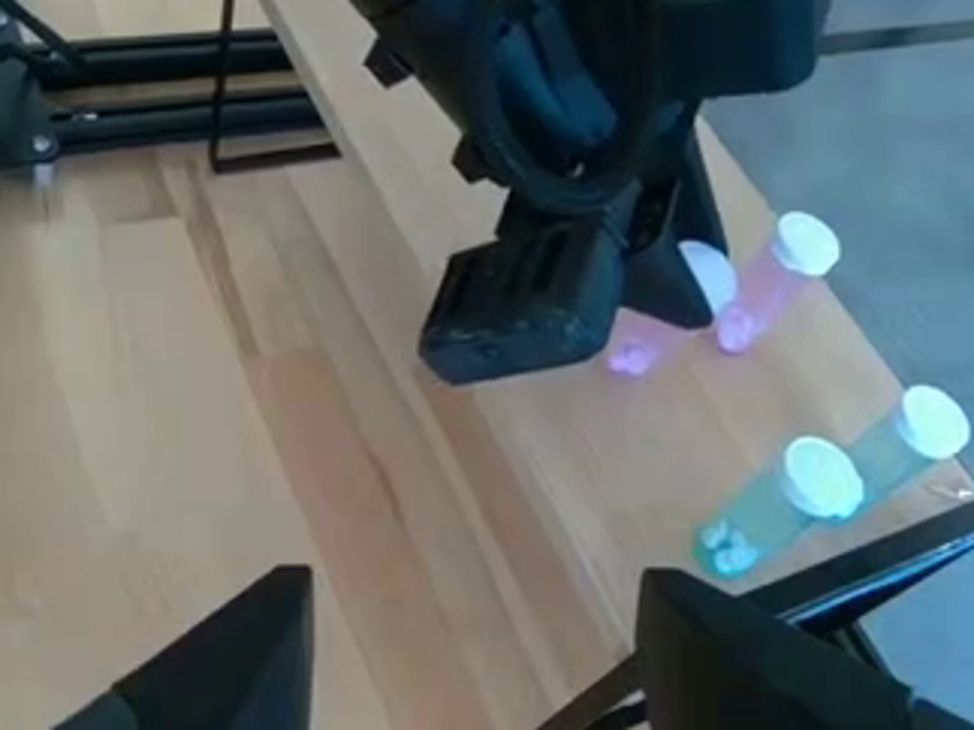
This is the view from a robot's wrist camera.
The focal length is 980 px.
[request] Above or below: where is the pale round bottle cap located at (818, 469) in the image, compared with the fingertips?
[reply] Above
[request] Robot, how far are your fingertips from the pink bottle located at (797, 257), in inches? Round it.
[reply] Approximately 13 inches
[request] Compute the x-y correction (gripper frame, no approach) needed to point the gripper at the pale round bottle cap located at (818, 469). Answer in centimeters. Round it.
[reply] Right 13 centimeters, then down 6 centimeters
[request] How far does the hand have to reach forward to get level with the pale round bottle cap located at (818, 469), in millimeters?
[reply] Approximately 203 millimeters
